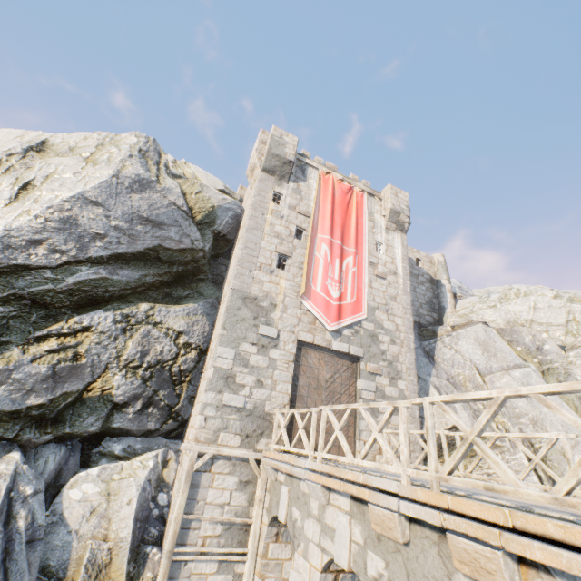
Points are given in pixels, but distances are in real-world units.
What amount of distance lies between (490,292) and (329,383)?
56.9ft

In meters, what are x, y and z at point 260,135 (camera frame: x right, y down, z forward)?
(-1.54, -8.08, 15.16)

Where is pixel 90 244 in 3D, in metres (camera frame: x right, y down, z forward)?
(-6.62, -1.52, 9.60)

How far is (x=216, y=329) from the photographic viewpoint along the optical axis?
11.4 meters

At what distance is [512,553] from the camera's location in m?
2.99

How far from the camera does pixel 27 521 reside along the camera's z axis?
661cm

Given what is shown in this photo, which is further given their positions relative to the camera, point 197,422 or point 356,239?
point 356,239

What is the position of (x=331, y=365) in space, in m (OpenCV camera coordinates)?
(1.69, 3.06, 11.87)

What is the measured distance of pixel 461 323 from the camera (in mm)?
19141

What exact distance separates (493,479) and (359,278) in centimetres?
883

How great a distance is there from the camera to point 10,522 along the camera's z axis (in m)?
6.43

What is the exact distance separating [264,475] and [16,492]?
610cm

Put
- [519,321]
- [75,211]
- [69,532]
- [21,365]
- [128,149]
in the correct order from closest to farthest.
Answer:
[69,532] → [21,365] → [75,211] → [128,149] → [519,321]

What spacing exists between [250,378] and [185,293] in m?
4.83

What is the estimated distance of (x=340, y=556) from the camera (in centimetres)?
514

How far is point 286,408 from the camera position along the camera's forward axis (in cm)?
1025

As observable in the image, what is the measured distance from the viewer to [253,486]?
8.92m

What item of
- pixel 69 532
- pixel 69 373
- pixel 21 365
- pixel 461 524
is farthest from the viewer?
pixel 69 373

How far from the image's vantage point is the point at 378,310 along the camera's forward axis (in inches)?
543

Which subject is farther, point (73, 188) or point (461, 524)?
point (73, 188)

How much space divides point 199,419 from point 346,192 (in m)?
13.0

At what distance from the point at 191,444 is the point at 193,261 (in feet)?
24.2

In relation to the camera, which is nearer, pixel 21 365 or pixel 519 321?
pixel 21 365
